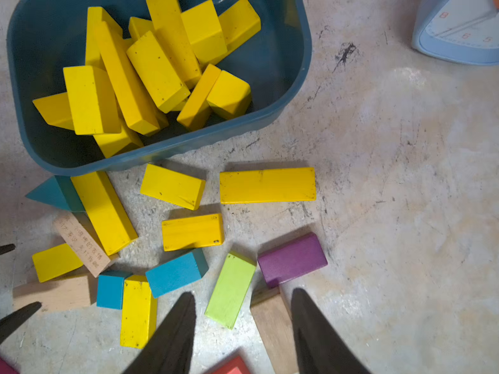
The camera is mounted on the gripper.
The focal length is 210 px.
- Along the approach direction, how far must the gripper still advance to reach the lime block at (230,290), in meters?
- 0.077 meters
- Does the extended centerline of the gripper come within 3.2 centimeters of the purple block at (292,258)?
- no
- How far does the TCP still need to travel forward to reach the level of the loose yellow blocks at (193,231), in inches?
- 4.2 inches
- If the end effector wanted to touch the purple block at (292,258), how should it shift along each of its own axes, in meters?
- 0.046 meters to the right / 0.055 meters down / 0.087 meters forward
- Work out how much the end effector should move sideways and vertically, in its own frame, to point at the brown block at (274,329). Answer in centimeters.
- 2.8 centimeters to the right / 9.4 centimeters down
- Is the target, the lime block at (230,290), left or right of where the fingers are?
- left
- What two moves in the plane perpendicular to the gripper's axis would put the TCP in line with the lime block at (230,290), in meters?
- 0.011 meters to the left / 0.084 meters down
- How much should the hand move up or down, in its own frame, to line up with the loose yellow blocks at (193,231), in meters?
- 0.042 meters down
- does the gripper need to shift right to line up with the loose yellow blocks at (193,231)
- no
